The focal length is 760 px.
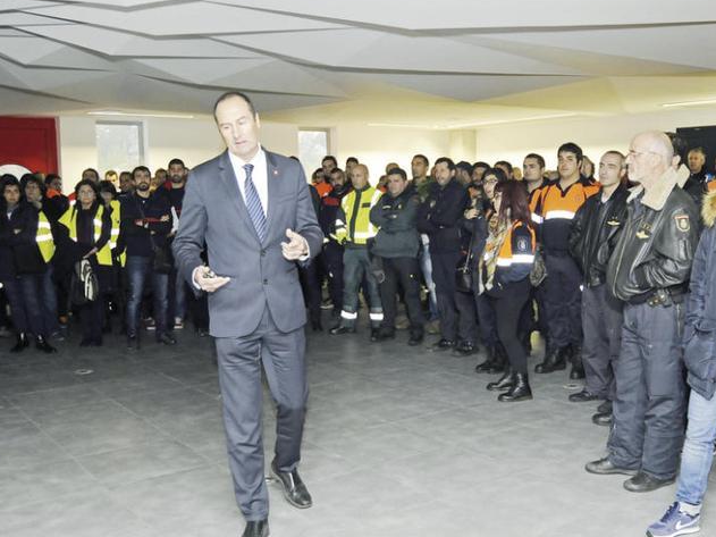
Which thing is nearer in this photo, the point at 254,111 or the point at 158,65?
the point at 254,111

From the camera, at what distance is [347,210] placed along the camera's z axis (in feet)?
27.0

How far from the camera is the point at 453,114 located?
1476 centimetres

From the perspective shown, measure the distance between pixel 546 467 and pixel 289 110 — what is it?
10.0m

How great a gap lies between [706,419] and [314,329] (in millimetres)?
5672

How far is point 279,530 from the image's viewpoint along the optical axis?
3.59m

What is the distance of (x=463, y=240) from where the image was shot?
754 cm

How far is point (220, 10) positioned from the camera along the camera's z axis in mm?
6379

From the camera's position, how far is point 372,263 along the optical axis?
819 cm

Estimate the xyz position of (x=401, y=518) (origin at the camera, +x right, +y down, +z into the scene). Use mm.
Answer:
(210, 1208, 3658)

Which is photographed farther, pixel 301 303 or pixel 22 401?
pixel 22 401

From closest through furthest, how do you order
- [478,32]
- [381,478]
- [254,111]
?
[254,111]
[381,478]
[478,32]

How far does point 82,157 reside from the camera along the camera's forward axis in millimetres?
15532

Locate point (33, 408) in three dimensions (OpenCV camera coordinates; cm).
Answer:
(-243, 105, 586)

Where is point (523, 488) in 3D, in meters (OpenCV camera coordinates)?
(0.87, 1.16, 3.94)

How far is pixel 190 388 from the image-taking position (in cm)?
625

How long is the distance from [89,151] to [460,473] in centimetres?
1333

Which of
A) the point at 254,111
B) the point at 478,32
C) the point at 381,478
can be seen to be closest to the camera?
the point at 254,111

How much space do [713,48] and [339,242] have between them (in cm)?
439

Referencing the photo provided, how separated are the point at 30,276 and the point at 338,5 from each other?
428 centimetres

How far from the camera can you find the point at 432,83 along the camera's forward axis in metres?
10.0

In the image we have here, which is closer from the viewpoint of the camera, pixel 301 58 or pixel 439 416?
pixel 439 416

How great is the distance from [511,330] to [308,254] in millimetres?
2534
